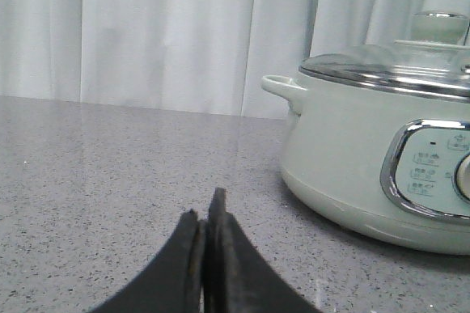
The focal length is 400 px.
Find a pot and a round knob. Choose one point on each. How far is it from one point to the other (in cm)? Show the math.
Pot: at (375, 152), depth ≈ 30.5 cm
Round knob: at (433, 26), depth ≈ 35.5 cm
Gap across the image ≈ 13.3 cm
Depth gap = 35.5 − 30.5 = 5.0 cm
Distance = √(gap across the image² + depth gap²) = √(13.3² + 5.0²) = 14.2 cm
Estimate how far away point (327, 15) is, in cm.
71.9
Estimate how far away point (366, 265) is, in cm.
30.7
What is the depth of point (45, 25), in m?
0.725
